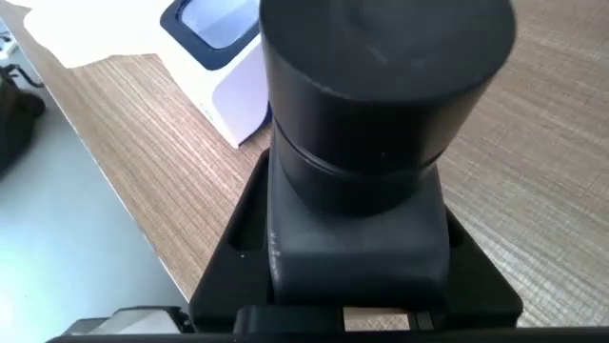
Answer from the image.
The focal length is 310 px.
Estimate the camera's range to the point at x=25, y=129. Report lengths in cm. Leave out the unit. 132.6
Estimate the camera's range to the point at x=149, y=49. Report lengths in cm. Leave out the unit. 27.9
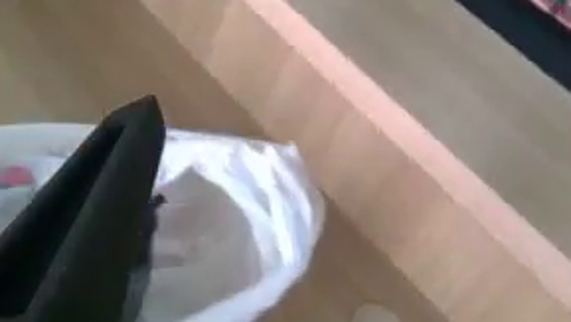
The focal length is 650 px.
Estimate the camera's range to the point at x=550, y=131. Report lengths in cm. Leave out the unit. 43.8
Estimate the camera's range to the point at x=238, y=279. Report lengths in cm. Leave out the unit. 51.0
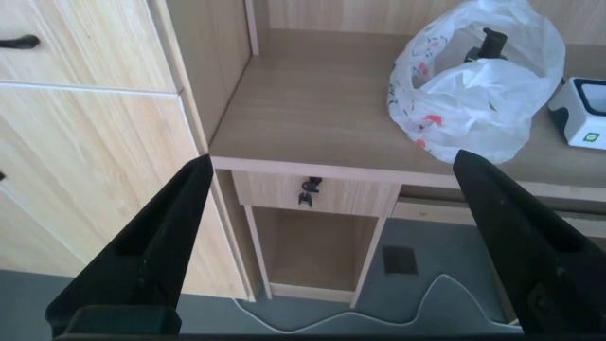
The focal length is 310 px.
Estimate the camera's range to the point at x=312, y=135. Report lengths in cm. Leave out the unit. 50.2
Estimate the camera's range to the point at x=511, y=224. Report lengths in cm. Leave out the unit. 9.3
